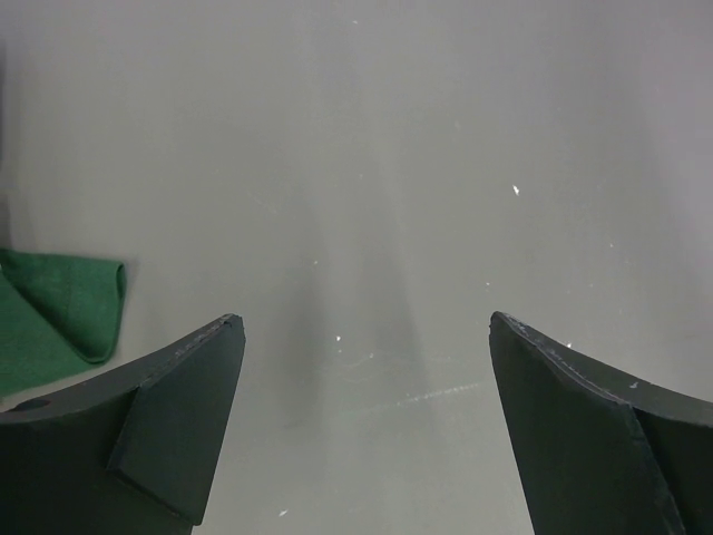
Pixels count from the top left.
ok so point <76, 405> and point <228, 289>, which one is further away from the camera in this shot -> point <228, 289>
ok so point <302, 130> and point <216, 397>, which one is further away from the camera in this shot -> point <302, 130>
ok so point <353, 48> and point <56, 287>, which one is further away from the camera in this shot -> point <353, 48>
From this vantage point, how far off is point <47, 95>, in centimetres? -> 23.8
Can you measure point <216, 397> to point <47, 95>, in centimetres? -> 22.0
